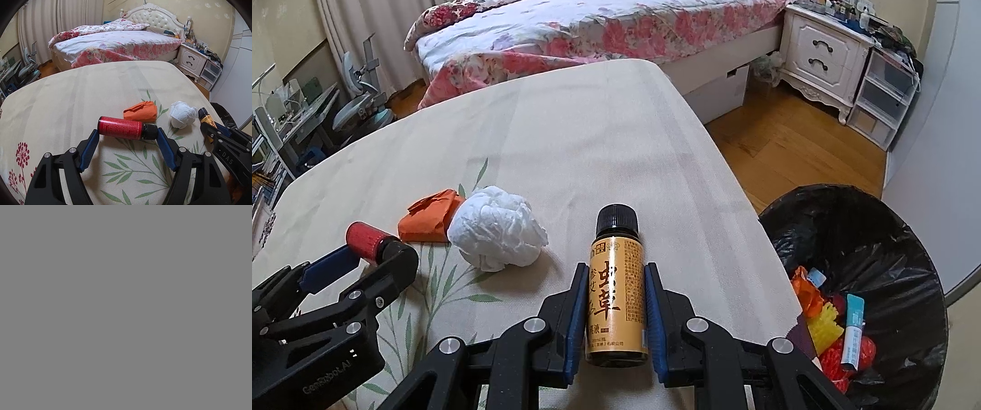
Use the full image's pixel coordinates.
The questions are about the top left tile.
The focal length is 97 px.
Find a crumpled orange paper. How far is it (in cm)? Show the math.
Position in the image: (142, 112)
Opposite edges: (123, 111), (157, 111)
Apparent size = 157 - 123 = 34 px
True size ~ 5.2 cm
Distance = focal length * true size / apparent size = 97 * 5.2 / 34 = 14.8 cm
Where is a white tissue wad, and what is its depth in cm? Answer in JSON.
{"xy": [183, 114], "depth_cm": 12.0}
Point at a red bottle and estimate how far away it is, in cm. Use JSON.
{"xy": [121, 128], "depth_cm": 10.6}
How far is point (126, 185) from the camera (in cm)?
8.5
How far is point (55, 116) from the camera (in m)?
0.139
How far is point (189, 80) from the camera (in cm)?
24.0
